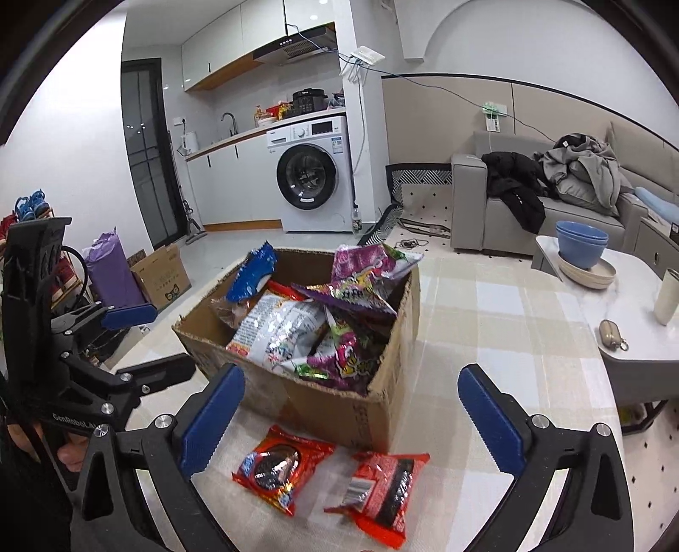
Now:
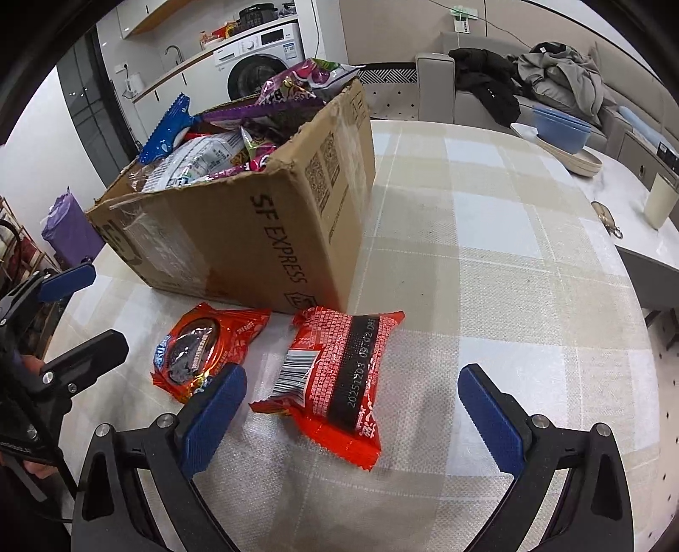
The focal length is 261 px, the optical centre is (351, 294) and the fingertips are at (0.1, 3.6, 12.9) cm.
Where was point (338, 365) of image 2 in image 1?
[386, 491]
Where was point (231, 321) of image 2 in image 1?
[308, 450]
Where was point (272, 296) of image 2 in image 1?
[340, 438]
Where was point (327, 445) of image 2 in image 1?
[372, 534]
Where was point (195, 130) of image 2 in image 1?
[277, 281]
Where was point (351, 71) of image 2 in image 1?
[413, 263]
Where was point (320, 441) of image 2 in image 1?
[368, 532]
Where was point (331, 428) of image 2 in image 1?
[377, 525]
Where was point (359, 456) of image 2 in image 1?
[391, 541]
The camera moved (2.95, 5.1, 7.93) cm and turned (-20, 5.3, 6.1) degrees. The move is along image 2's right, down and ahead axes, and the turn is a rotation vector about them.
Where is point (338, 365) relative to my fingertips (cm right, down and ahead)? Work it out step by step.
In image 1: (386, 491)
Lens distortion: too large to triangulate
Estimated depth ≈ 12.2 cm
Right of the camera = (x − centre x) × depth ÷ focal length = (338 − 351) × 12.2 ÷ 261 = -0.6 cm
Down from the camera = (y − centre y) × depth ÷ focal length = (365 − 294) × 12.2 ÷ 261 = 3.3 cm
From the fingertips = (right, down, depth) − fingertips = (-0.6, 3.3, 12.2) − (0.1, 3.6, 12.9) = (-0.7, -0.3, -0.7) cm
Between the fingers? yes
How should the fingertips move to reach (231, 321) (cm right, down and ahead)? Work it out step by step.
In image 1: (308, 450)
Lens distortion: too large to triangulate
Estimated depth ≈ 15.4 cm
Right of the camera ≈ -7.7 cm
Down from the camera ≈ 1.7 cm
From the fingertips = (right, down, depth) − fingertips = (-7.7, 1.7, 15.4) − (0.1, 3.6, 12.9) = (-7.8, -1.9, 2.5) cm
Between the fingers? no
